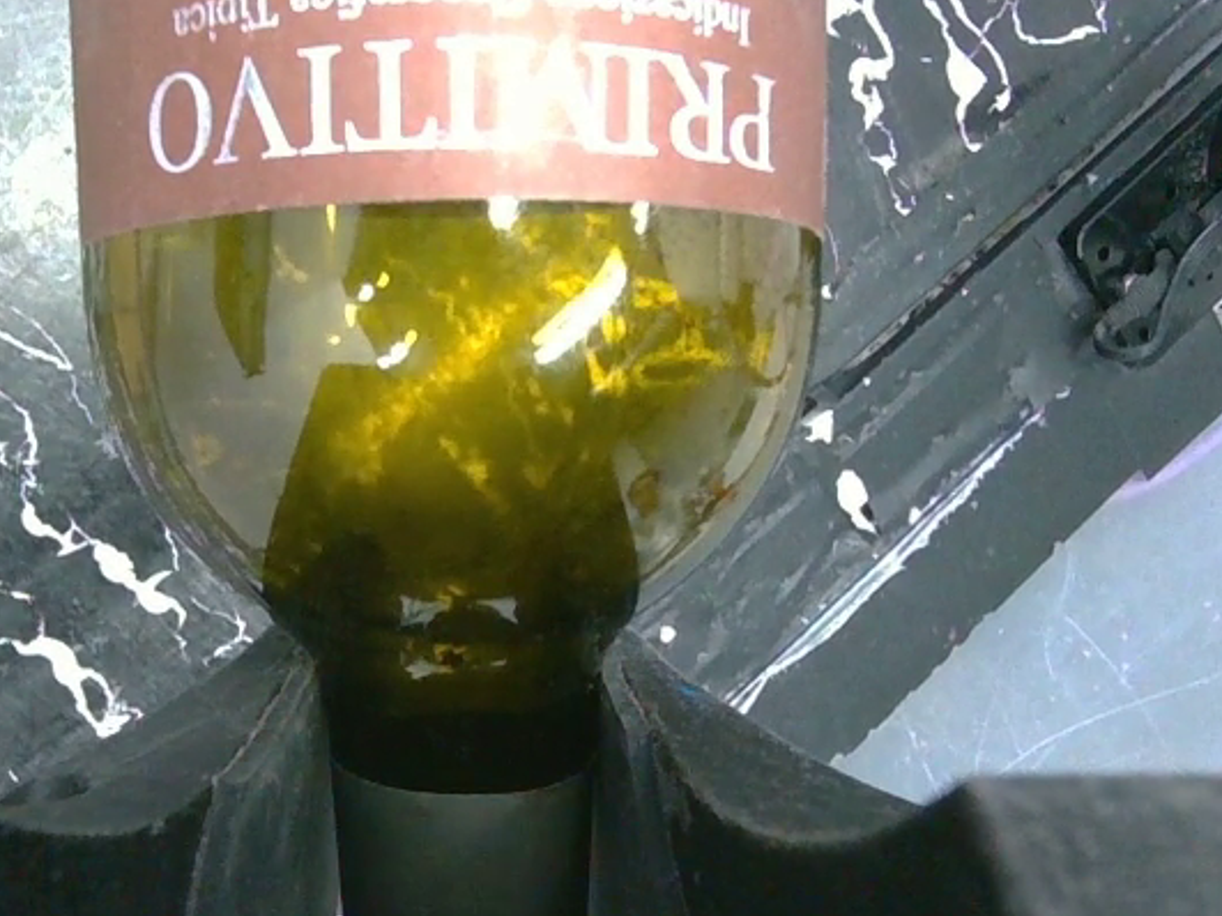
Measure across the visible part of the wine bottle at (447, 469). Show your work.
Actual size ≈ 6.5 cm
Edge pixels: (134, 469), (769, 469)
Size in pixels = 769 - 134 = 635 px
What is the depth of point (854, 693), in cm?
39.3
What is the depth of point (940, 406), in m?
0.39
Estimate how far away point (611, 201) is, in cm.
8.3
